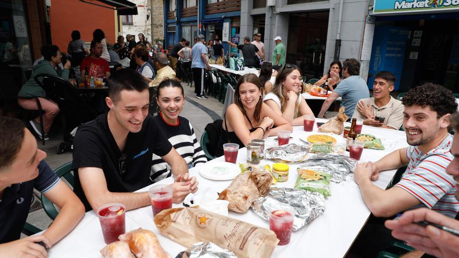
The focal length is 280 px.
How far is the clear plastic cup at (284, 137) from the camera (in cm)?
260.5
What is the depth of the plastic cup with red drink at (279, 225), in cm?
127.8
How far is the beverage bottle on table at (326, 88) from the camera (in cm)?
620.9
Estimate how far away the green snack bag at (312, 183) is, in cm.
180.1
